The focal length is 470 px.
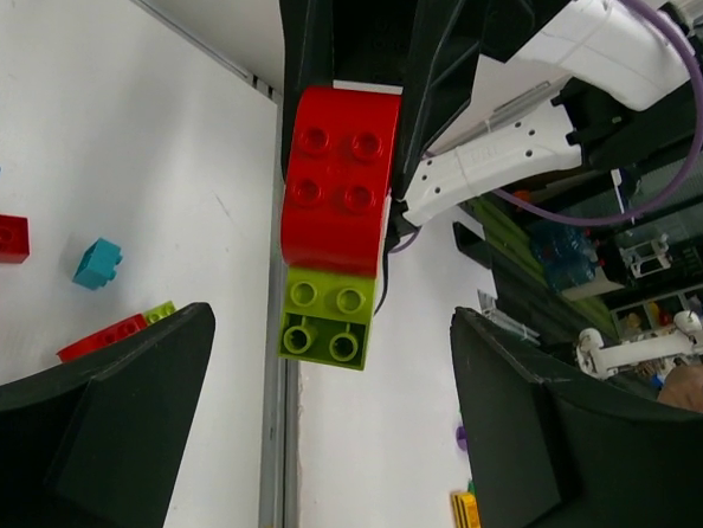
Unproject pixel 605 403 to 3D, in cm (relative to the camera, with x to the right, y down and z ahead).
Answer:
(4.0, 2.2, 7.3)

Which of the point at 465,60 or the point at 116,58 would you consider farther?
the point at 116,58

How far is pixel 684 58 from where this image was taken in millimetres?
364

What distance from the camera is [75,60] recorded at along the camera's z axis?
1.508 ft

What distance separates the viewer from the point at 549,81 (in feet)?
2.550

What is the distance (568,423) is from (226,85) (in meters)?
0.650

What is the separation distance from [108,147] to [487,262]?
33.32 inches

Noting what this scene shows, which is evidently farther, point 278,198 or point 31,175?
point 278,198

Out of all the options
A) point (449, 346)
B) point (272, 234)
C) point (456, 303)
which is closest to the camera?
point (272, 234)

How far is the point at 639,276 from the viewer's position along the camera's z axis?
444.0 centimetres

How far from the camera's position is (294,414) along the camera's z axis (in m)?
0.501

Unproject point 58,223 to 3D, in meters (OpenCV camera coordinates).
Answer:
(-0.250, -0.035, 0.389)

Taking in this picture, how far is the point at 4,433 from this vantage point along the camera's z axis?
6.0 cm

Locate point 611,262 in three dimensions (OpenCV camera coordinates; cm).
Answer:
(237.7, -1.6, 425.9)

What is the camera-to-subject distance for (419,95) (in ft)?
0.497

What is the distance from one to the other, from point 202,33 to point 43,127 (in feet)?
1.051

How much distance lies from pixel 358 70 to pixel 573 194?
173.50 inches

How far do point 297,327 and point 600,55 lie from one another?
1.063 feet

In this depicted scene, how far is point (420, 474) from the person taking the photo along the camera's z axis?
62.8 cm

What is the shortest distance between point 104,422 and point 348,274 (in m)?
0.090

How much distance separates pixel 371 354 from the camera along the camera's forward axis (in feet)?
2.102

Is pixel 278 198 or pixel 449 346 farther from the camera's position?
pixel 449 346

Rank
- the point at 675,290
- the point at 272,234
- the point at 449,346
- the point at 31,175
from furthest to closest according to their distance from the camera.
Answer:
1. the point at 675,290
2. the point at 449,346
3. the point at 272,234
4. the point at 31,175
